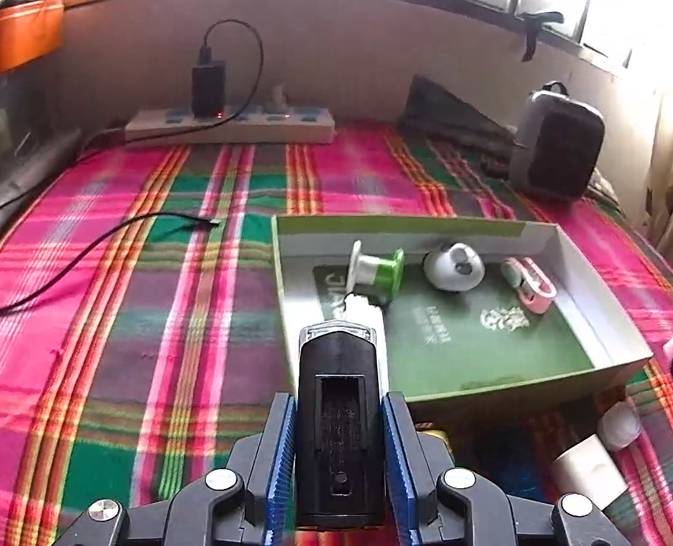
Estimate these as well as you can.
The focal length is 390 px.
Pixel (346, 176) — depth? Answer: 38.7 centimetres
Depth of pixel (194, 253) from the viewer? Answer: 27.1 centimetres
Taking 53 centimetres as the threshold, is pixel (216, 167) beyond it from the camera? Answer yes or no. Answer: no
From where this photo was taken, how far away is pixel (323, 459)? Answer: 9.7 centimetres
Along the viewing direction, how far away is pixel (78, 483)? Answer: 13.5 centimetres
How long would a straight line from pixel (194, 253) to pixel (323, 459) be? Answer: 21.1 centimetres
